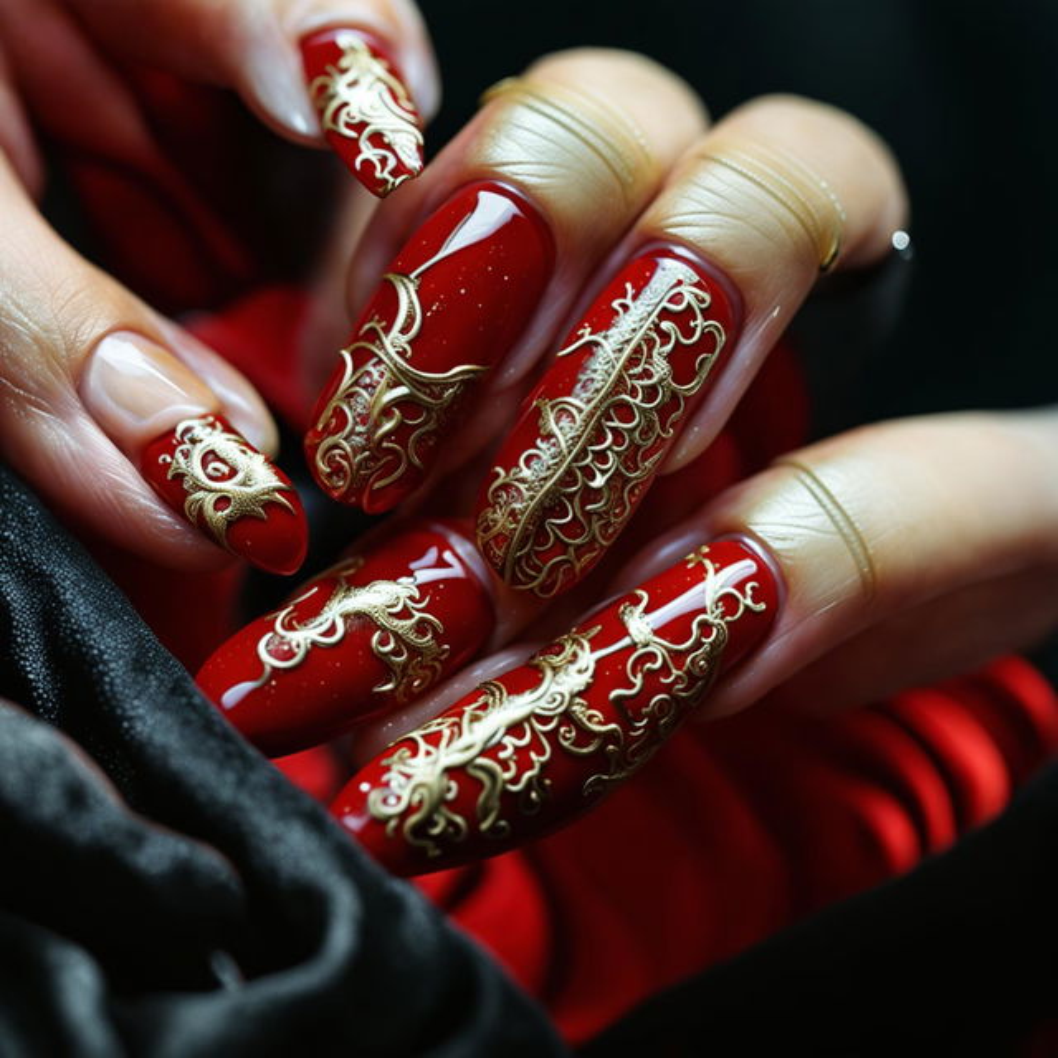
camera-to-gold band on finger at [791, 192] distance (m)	0.171
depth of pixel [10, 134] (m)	0.186
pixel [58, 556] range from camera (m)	0.150
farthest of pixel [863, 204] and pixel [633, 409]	pixel [863, 204]
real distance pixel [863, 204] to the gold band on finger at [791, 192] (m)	0.016
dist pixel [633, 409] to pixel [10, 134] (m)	0.074
